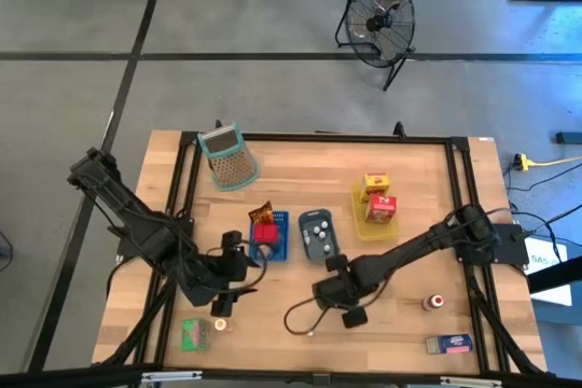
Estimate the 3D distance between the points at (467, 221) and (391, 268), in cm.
18.1
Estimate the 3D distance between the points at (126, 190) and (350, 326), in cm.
62.4
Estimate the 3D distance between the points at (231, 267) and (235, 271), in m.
0.013
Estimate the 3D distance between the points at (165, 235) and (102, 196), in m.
0.145
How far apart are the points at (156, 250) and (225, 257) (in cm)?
13.3
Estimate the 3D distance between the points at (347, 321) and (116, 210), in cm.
57.6
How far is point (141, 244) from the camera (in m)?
0.613
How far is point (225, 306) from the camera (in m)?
0.693
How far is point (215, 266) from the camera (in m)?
0.696
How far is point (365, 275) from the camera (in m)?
0.730
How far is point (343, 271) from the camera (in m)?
0.776
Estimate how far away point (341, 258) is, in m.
0.926
